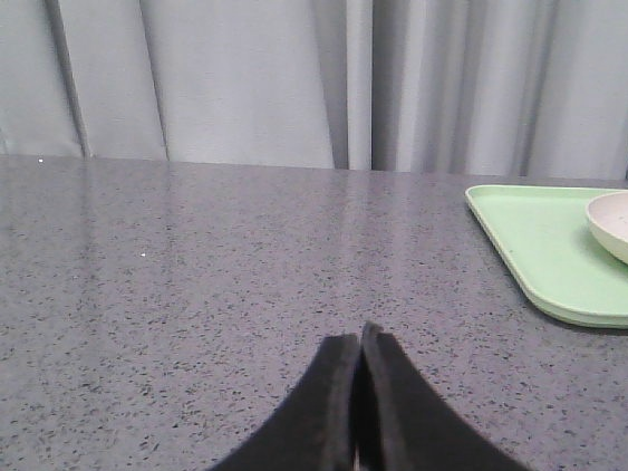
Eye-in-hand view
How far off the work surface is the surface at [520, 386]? Its height is 0.0 cm.
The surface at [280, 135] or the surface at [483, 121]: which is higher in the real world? It's the surface at [483, 121].
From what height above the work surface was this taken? It's 16.0 cm up.
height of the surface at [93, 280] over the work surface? Its height is 0.0 cm.
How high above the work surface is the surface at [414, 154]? Its height is 1.7 cm.
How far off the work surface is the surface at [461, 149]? It's 2.1 cm up.
